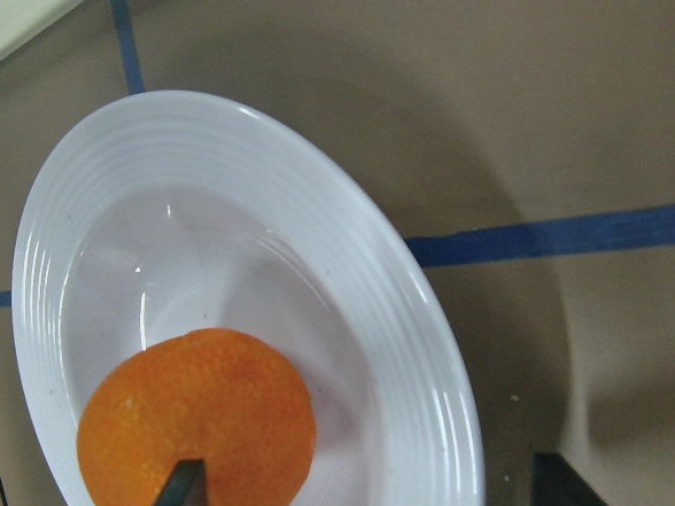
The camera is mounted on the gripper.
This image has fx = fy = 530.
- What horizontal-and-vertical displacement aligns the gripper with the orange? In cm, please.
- 4.7 cm to the left and 1.7 cm up to line up with the orange.
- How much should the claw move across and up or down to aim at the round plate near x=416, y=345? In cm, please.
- The offset is 1.1 cm to the right and 4.2 cm up.
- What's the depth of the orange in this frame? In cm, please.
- 14.6 cm from the camera.
